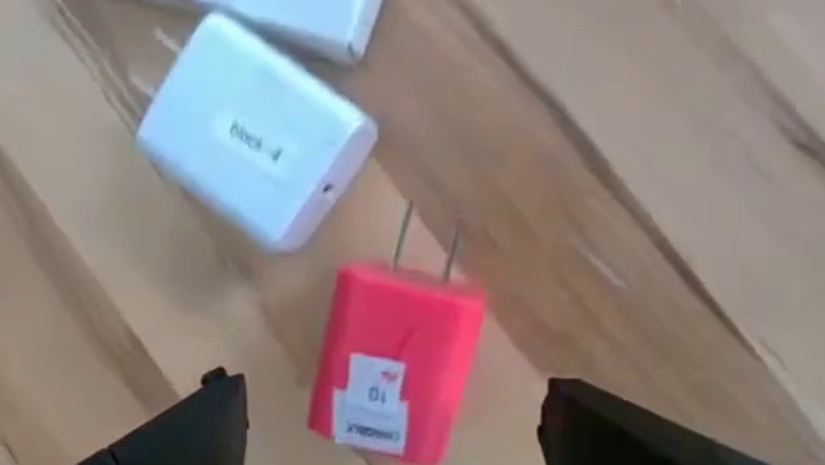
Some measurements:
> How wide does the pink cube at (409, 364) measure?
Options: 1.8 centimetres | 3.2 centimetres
3.2 centimetres
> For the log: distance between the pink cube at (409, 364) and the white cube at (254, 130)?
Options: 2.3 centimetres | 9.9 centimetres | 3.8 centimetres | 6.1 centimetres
6.1 centimetres
